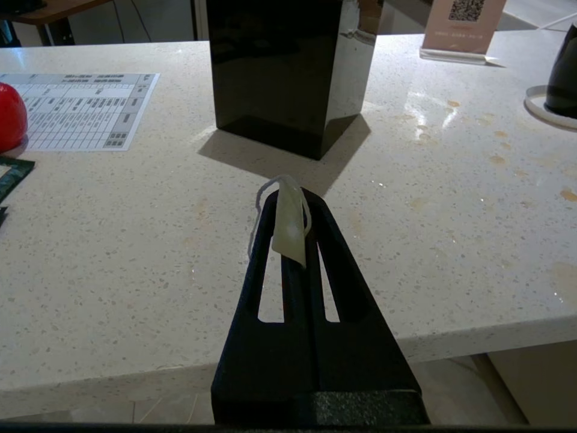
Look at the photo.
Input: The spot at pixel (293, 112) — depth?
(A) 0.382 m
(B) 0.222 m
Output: (A)
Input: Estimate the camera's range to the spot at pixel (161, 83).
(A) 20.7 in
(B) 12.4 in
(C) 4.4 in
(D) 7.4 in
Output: (A)
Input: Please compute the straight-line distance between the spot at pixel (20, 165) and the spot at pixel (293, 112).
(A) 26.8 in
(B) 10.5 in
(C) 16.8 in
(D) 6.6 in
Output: (B)
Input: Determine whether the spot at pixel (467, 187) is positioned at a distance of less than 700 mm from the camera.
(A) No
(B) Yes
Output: (B)
